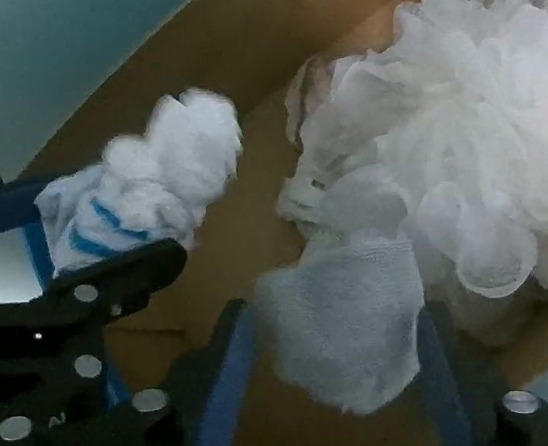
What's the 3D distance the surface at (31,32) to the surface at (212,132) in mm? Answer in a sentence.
The distance separating the surface at (31,32) and the surface at (212,132) is roughly 237 mm.
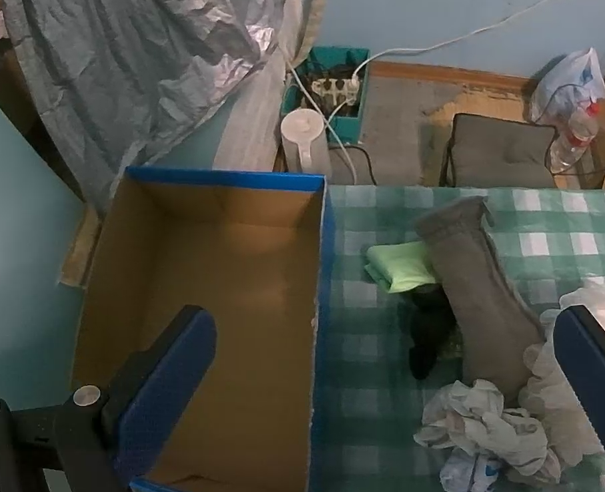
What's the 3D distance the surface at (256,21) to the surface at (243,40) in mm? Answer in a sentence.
The distance separating the surface at (256,21) and the surface at (243,40) is roughly 67 mm.
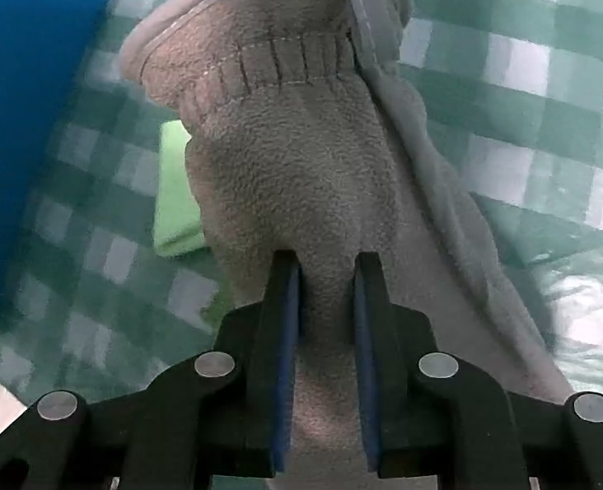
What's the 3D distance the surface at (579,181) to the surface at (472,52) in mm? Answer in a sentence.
The distance separating the surface at (579,181) and the surface at (472,52) is roughly 91 mm.
